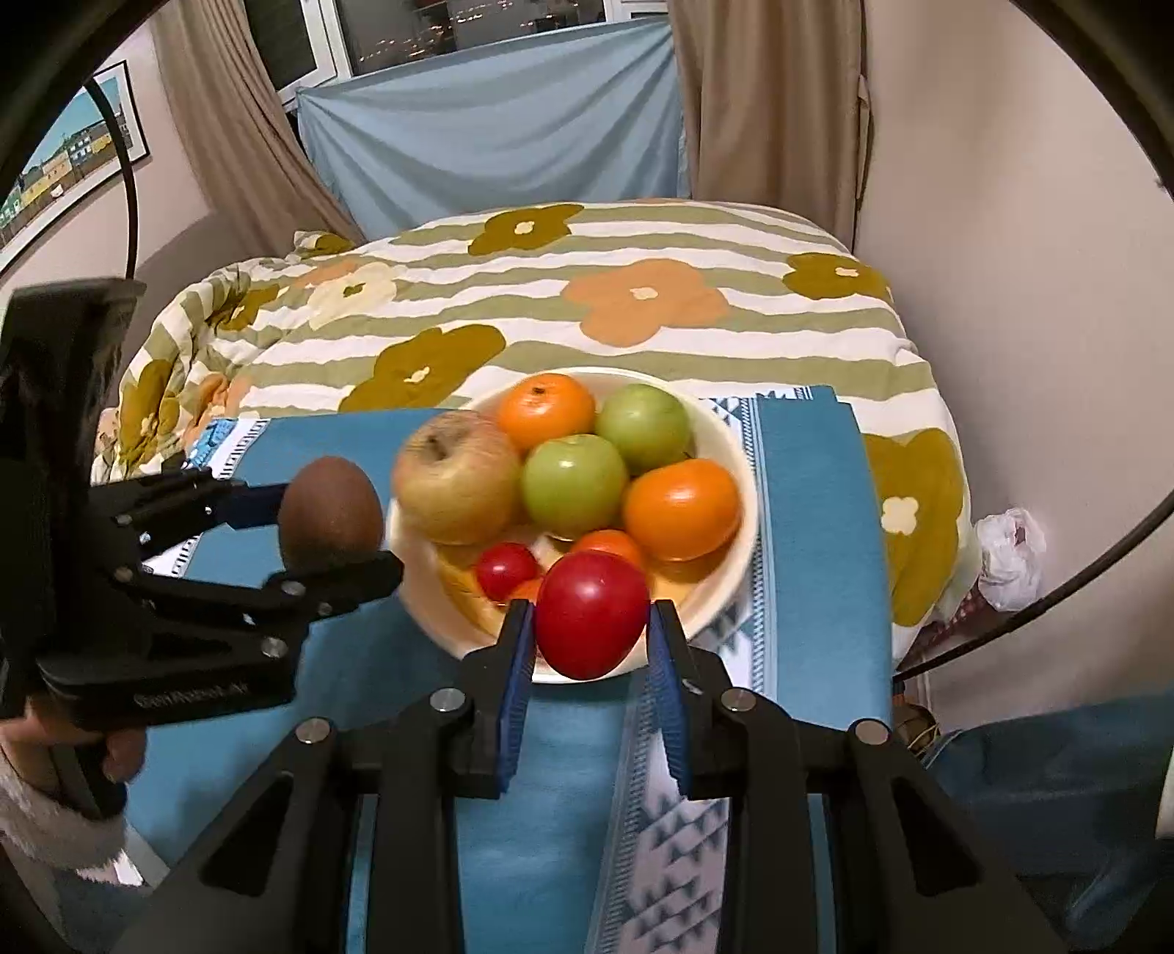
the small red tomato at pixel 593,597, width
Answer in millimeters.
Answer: 29mm
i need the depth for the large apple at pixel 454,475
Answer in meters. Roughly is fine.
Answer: 0.21m
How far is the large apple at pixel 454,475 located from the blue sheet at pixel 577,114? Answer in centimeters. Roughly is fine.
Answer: 142cm
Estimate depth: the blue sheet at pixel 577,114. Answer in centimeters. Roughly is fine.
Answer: 100cm
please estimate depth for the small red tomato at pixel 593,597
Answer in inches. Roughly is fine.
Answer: 4in
